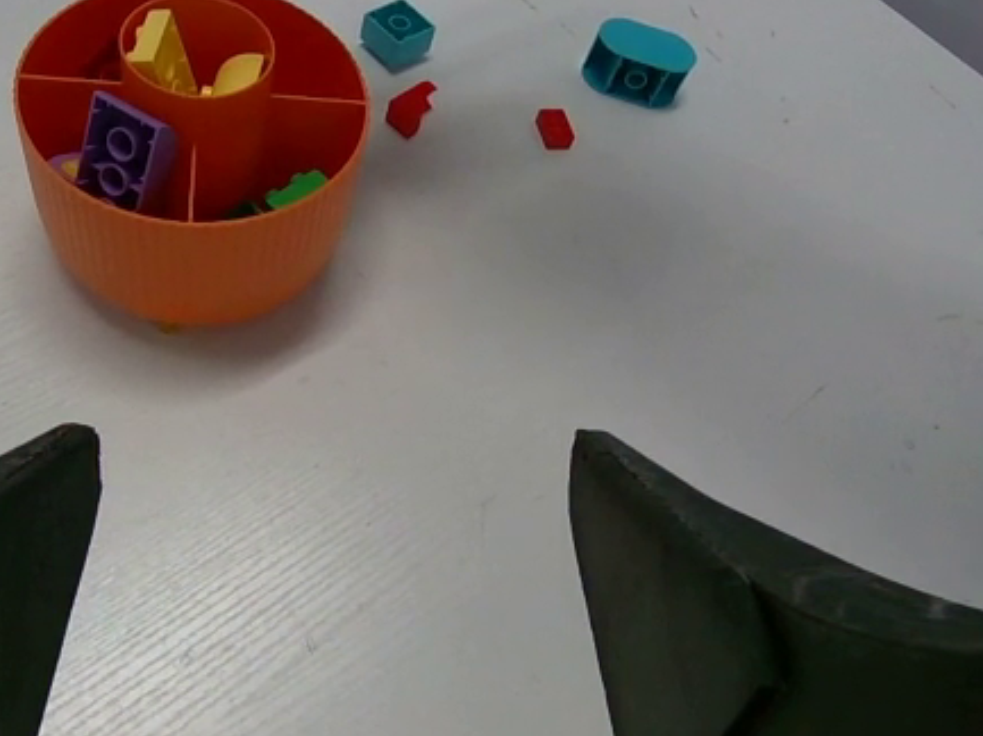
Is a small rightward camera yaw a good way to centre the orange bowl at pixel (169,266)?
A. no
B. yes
A.
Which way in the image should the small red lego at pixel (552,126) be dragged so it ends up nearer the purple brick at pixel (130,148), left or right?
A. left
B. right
A.
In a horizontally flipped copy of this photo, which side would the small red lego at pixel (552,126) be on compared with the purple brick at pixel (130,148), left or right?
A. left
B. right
A.
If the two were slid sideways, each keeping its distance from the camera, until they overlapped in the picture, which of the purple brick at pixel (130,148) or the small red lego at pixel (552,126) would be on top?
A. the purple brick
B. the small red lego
A.
